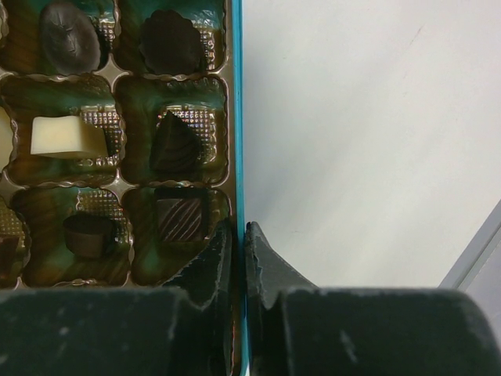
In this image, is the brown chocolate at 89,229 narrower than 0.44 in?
nope

